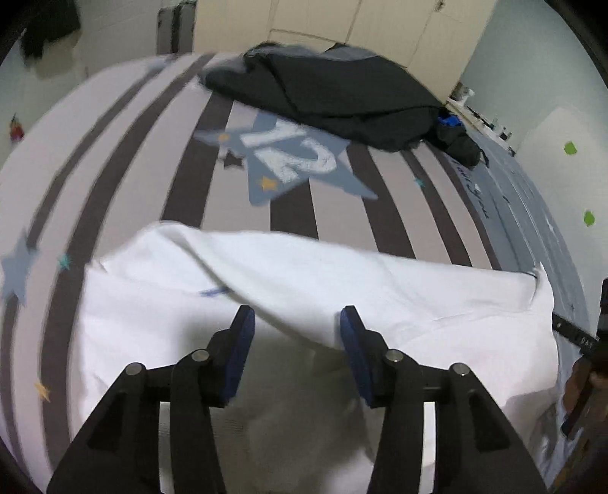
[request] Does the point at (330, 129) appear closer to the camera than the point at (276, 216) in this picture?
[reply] nope
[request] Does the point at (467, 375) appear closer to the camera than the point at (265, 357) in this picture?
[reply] yep
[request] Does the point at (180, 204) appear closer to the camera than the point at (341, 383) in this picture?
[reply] nope
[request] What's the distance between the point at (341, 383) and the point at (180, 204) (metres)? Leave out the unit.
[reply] 0.201
